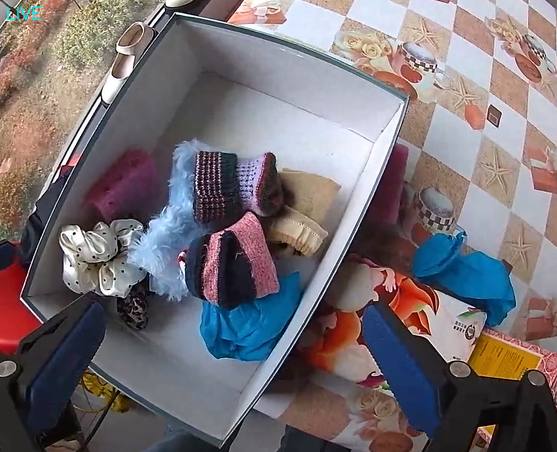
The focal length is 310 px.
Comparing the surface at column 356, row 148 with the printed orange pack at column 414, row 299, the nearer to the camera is the printed orange pack at column 414, row 299.
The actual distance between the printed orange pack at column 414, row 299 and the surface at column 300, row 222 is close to 0.11 meters.
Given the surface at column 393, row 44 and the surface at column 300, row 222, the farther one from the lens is the surface at column 393, row 44.
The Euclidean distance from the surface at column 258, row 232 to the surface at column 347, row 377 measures 0.13 meters.
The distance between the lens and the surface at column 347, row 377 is 0.22 meters.
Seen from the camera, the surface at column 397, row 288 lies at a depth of 0.22 meters.
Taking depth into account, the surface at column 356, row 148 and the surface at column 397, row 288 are 0.14 meters apart.
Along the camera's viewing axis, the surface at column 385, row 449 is 0.26 meters out.
